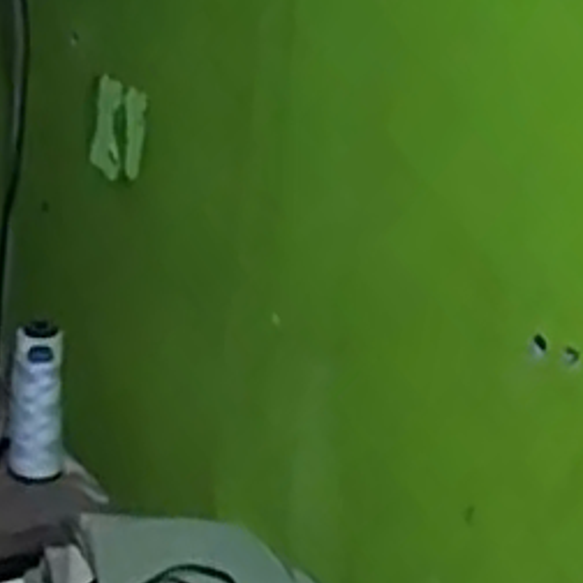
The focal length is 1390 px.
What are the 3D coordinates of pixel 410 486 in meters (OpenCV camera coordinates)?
(0.073, 0.121, 0.871)

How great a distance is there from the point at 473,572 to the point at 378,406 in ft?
0.389

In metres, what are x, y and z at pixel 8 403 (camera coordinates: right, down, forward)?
(-0.232, 0.092, 1.121)

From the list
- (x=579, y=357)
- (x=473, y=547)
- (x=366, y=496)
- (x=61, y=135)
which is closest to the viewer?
(x=579, y=357)

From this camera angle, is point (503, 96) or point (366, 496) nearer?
point (503, 96)

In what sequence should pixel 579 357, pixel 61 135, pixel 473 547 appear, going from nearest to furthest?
pixel 579 357 → pixel 473 547 → pixel 61 135

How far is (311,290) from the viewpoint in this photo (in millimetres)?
924

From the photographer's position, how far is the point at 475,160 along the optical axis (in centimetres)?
78.4

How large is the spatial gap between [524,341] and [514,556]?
0.129 m

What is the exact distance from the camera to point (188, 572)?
91.4cm

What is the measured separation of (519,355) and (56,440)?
19.07 inches

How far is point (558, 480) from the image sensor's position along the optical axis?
766mm

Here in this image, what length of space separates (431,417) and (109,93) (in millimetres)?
424

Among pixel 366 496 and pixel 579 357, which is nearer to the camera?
pixel 579 357

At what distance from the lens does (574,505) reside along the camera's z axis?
75.8 centimetres

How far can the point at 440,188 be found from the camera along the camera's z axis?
2.638ft

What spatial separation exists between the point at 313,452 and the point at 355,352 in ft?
0.270

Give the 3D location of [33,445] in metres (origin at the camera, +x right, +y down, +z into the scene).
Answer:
(-0.210, 0.126, 1.118)

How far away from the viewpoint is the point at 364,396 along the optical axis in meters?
0.892

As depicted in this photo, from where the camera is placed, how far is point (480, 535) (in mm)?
820

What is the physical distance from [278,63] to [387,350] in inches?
8.44

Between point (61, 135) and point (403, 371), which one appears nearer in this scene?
point (403, 371)

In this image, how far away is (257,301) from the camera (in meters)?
0.977
